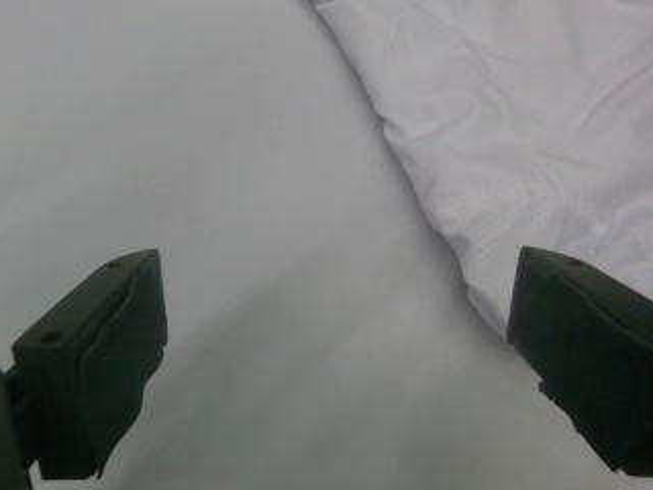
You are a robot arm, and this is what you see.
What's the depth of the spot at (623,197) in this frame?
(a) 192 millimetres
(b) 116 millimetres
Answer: a
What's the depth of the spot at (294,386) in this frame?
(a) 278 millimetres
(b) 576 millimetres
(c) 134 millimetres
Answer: c
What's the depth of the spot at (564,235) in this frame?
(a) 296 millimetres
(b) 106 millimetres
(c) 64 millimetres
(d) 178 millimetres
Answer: d
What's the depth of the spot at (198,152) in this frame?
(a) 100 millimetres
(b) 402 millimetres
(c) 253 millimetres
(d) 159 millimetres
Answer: d
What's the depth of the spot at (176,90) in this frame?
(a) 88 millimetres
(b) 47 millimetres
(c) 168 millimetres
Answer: c
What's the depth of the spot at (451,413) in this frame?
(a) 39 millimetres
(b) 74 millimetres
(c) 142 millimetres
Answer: c
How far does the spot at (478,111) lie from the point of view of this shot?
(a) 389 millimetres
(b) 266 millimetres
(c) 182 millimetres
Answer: c
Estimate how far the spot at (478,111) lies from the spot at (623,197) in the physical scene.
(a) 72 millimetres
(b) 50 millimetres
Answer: a
